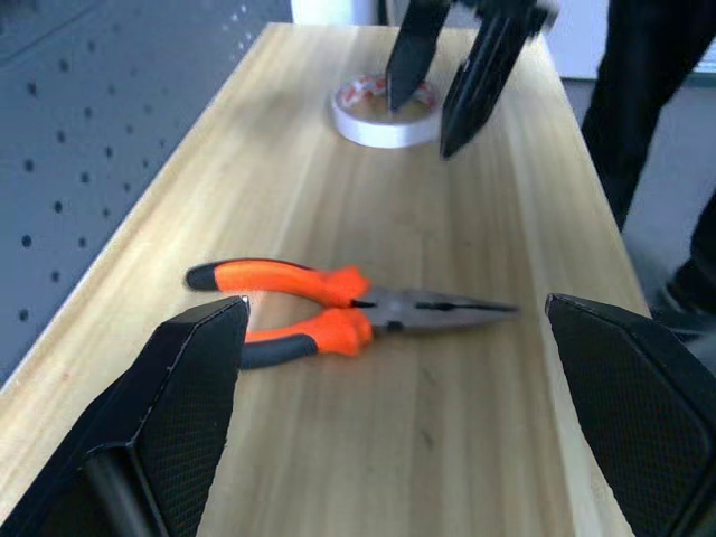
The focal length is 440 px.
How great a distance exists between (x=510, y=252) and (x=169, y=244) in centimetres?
18.9

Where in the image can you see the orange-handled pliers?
(336, 312)

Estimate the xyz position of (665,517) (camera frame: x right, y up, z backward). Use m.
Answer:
(0.045, -0.036, -0.064)

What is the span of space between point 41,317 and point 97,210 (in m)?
0.066

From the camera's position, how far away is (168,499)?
0.064 metres

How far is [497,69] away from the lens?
238mm

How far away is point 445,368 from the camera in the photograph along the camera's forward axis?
0.188m

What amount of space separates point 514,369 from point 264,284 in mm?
123

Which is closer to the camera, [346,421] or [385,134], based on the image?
[346,421]

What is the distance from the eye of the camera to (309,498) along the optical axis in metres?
0.157

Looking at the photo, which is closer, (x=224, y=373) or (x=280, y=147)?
(x=224, y=373)

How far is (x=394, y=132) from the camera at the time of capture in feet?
0.987

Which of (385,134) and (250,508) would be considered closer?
(250,508)

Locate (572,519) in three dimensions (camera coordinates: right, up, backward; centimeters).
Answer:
(7.3, -8.4, -14.8)

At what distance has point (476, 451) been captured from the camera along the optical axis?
165 mm

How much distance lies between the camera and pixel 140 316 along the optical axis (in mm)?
216

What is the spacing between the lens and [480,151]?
29.9 centimetres

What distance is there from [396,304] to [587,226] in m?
0.126
